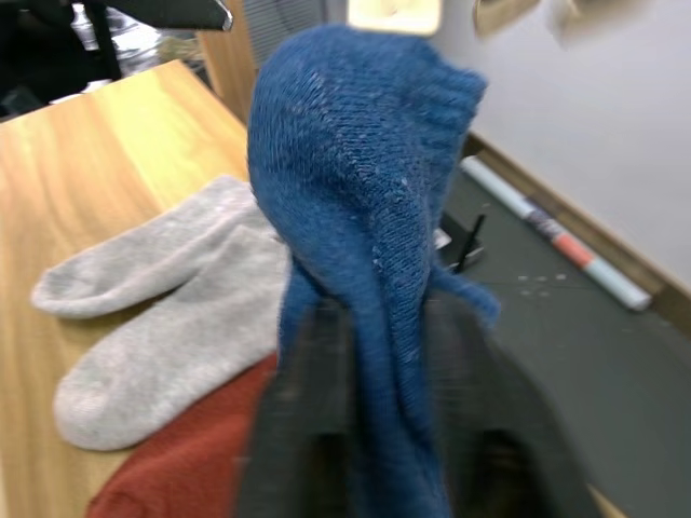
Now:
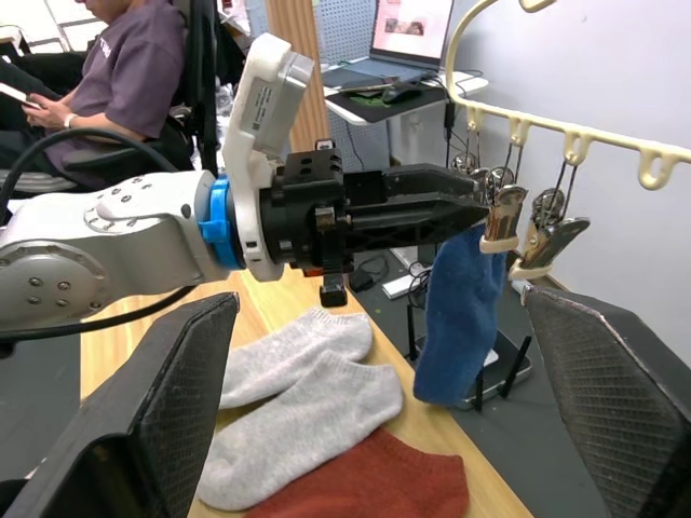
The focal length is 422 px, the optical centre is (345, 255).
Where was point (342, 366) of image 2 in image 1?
[262, 245]
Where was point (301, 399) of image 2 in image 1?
[207, 293]
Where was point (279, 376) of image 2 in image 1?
[174, 265]
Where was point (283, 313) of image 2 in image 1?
[182, 187]
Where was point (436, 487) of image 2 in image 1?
hidden
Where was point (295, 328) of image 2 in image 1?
[197, 203]
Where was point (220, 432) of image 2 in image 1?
[93, 347]
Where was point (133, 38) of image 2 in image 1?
out of view
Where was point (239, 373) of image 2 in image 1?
[119, 268]
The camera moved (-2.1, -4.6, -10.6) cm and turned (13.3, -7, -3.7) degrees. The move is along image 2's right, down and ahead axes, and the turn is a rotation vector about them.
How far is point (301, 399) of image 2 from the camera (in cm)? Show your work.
Match in image 1: (207, 293)
Lens distortion: small
Corrected for the turn = (207, 293) rotated by (-13.3, 7, 3.7) degrees = (252, 385)
Shift in x = 252 − 301 = -49 px
Pixels from centre = 252 − 345 = -93 px
Depth = (focal length × move right − pixels from centre × move ahead) ÷ shift = (422 × (-2.1) − (-93) × (-10.6)) ÷ (-49) = (-886.2 − 985.8) ÷ (-49) = -1872 ÷ (-49) = 38.2 cm
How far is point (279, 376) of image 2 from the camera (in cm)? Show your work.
Match in image 1: (174, 265)
Lens distortion: small
Corrected for the turn = (174, 265) rotated by (-13.3, 7, 3.7) degrees = (224, 353)
Shift in x = 224 − 279 = -55 px
Pixels from centre = 224 − 345 = -121 px
Depth = (focal length × move right − pixels from centre × move ahead) ÷ shift = (422 × (-2.1) − (-121) × (-10.6)) ÷ (-55) = (-886.2 − 1282.6) ÷ (-55) = -2168.8 ÷ (-55) = 39.4 cm
